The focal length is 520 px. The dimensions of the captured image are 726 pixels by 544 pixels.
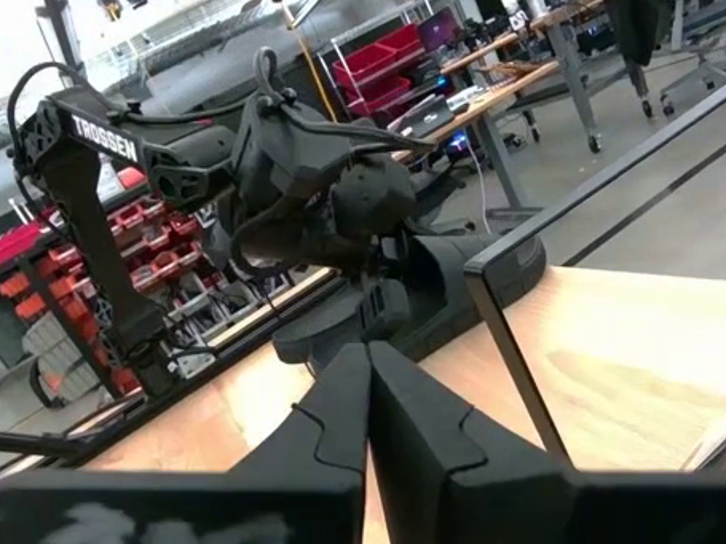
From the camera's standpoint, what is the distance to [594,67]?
4.21 m

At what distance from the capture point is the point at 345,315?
1.686 ft

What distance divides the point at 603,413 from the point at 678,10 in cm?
431.8

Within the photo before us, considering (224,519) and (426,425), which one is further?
(426,425)

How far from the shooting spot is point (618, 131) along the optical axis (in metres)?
4.01

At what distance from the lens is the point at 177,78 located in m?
4.54

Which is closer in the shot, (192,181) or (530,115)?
(192,181)

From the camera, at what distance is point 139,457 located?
609 mm

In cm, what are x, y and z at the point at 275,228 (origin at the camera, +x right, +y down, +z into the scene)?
(-7.0, -3.4, 40.2)

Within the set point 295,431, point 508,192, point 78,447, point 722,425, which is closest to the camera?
point 295,431

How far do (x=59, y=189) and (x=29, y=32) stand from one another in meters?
4.17

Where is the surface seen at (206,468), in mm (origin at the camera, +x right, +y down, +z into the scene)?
(-161, 201, 512)

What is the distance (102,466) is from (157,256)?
186.2 centimetres

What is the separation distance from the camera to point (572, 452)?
265 millimetres

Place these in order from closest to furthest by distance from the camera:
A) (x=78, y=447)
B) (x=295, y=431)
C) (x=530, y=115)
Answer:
(x=295, y=431)
(x=78, y=447)
(x=530, y=115)

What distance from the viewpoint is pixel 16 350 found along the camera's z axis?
4537 millimetres

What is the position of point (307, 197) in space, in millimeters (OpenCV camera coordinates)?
(-42, -54, 374)

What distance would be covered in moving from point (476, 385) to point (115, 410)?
608 millimetres

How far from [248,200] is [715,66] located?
182.32 inches

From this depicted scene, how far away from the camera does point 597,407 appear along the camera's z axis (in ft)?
0.94

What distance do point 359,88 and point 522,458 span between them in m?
4.46

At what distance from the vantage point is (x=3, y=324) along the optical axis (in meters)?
4.47

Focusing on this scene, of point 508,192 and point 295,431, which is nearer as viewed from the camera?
point 295,431
